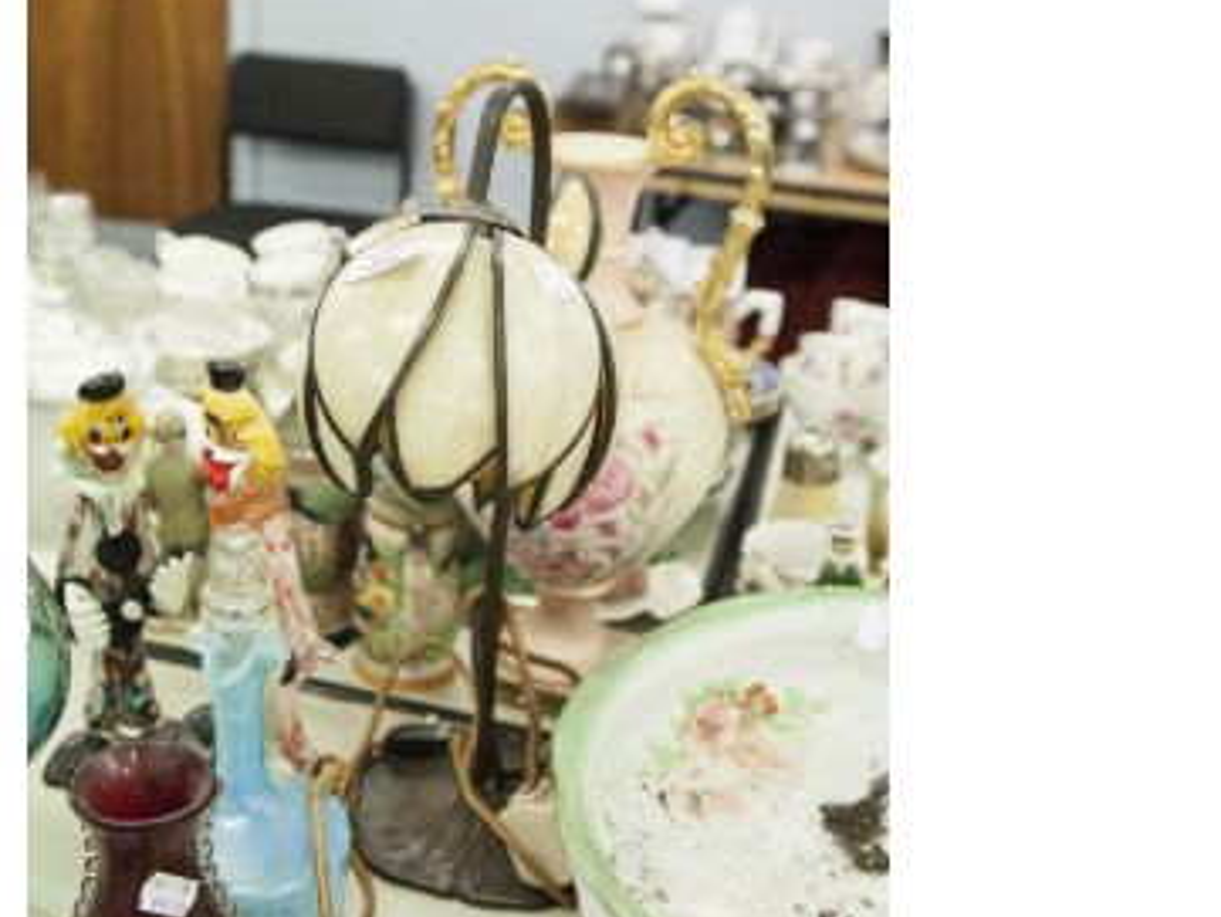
<question>Kindly provide the distance between the blue glass vase at x=258, y=786 and the bronzed metal table lamp at x=444, y=424. [millimetres]</question>
<answer>220mm</answer>
<question>Determine the length of the bronzed metal table lamp. [millimetres]</question>
<answer>396mm</answer>
<question>How far does the blue glass vase at x=258, y=786 lie from the point of view of this shot? [millimetres]</question>
<answer>1071mm</answer>
